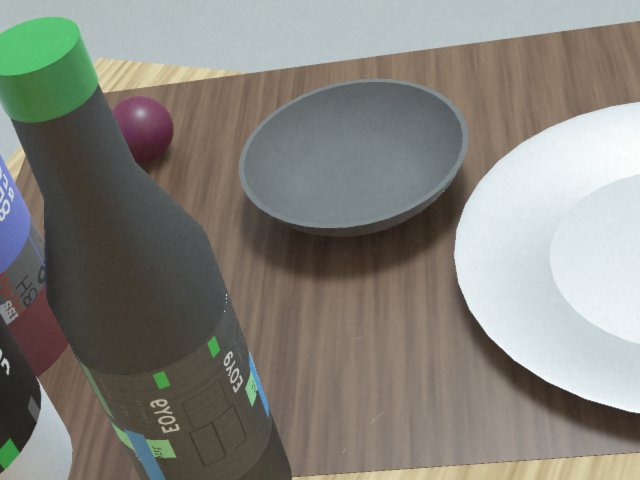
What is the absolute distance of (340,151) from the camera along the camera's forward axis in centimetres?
62.2

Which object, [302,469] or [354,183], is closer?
[302,469]

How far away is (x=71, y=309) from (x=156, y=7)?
2.134 metres

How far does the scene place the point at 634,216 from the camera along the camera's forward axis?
540 mm

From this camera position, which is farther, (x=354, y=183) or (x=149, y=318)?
(x=354, y=183)

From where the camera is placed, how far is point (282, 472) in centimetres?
45.5

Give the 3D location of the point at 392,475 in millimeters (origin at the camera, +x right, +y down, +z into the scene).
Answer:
(31, 100, 463)

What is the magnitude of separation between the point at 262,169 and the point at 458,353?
0.164 m

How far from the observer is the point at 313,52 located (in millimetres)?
2155

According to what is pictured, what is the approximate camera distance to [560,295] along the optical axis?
511 mm

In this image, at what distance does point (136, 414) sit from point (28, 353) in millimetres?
162

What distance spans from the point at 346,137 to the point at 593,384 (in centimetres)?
22.8

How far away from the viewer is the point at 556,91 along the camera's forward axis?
0.631m

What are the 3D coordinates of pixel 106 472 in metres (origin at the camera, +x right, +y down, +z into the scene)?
(-0.097, 0.106, 0.492)

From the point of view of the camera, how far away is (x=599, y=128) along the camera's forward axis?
0.579 metres

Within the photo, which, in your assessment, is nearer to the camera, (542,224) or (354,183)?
(542,224)

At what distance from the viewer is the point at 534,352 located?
1.567ft
